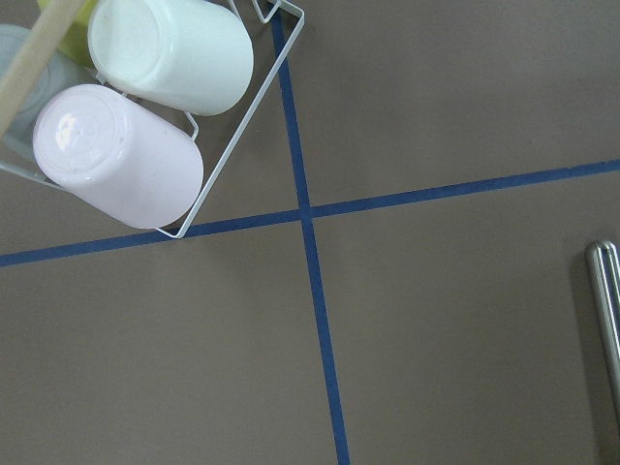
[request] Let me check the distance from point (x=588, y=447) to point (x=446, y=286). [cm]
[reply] About 17.9 cm.
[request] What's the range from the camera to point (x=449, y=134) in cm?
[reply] About 39.8 cm.
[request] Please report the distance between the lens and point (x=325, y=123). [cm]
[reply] About 39.9 cm.
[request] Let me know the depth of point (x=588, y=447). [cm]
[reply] About 37.8 cm.
